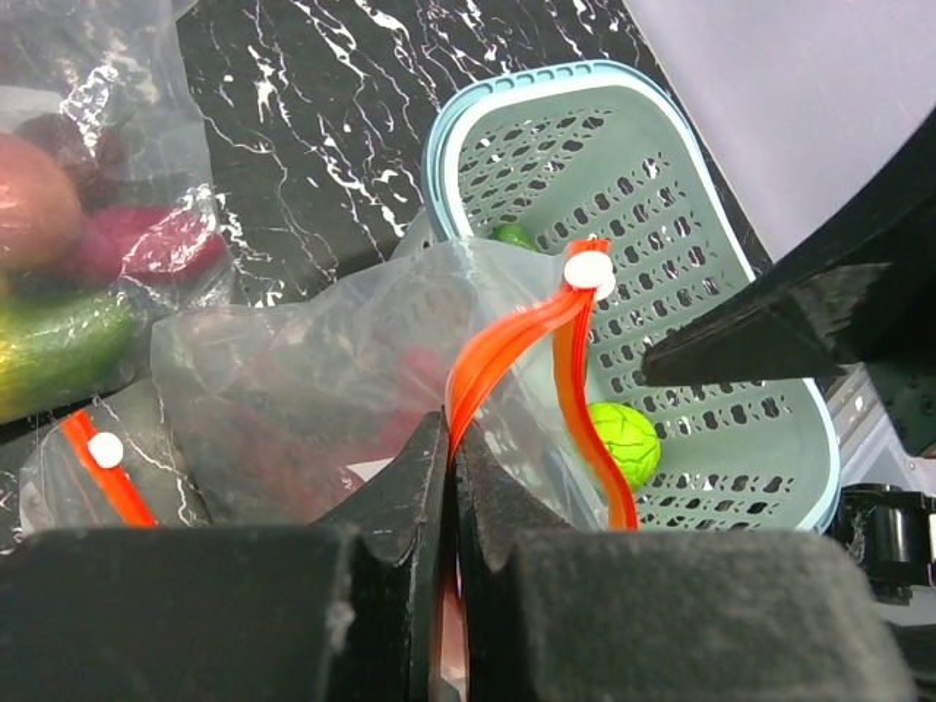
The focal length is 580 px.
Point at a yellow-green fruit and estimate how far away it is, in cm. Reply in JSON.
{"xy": [629, 438], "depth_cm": 40.6}
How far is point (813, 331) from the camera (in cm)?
18.0
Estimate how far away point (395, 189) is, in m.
0.453
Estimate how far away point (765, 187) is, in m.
0.673
